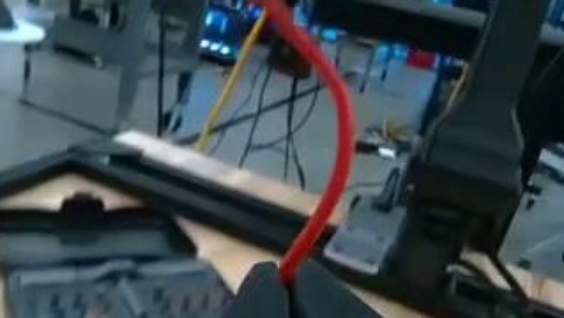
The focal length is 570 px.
<question>Which of the point at (82, 145) and the point at (276, 280) is at the front, depth-wise?</question>
<answer>point at (276, 280)</answer>
<question>Camera distance of the dark open case at (101, 281)? Give it in cm.</question>
<answer>38.8</answer>
<question>The point at (34, 90) is less than 100 cm from camera, true?</question>
<answer>no</answer>
